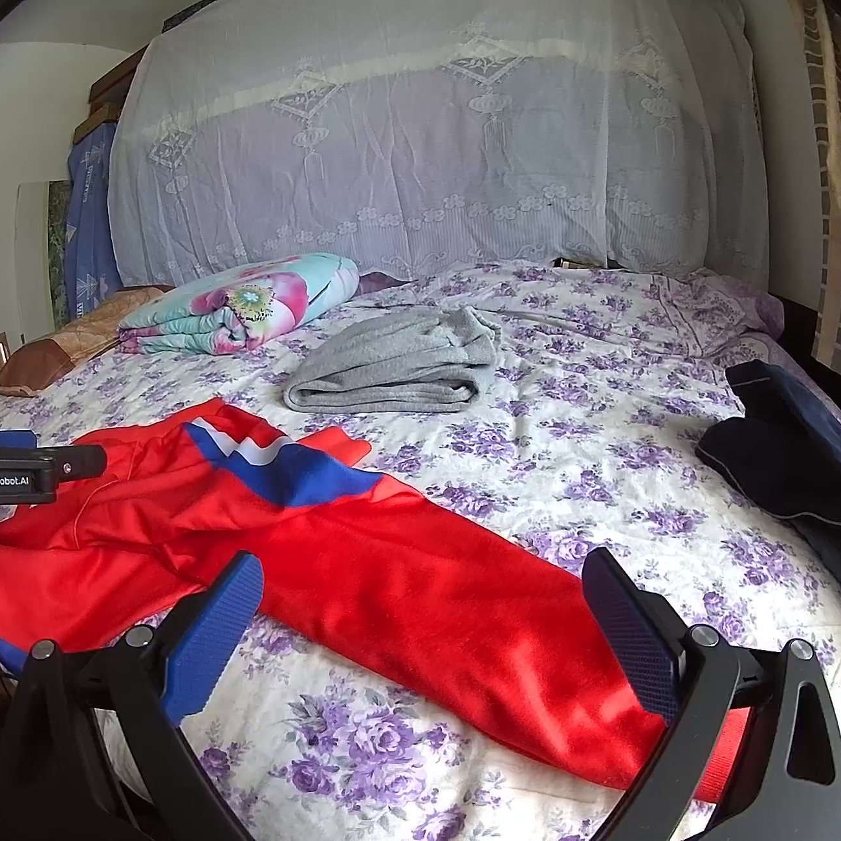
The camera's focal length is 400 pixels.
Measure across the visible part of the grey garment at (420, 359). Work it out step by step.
True size ~ 22.9 cm
Edges: (304, 360), (496, 359)
Size in pixels = sqrt((496 - 304)**2 + (360 - 359)**2) = 192 px
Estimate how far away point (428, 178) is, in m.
0.77
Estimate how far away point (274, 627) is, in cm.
19.3
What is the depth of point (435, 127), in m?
0.71
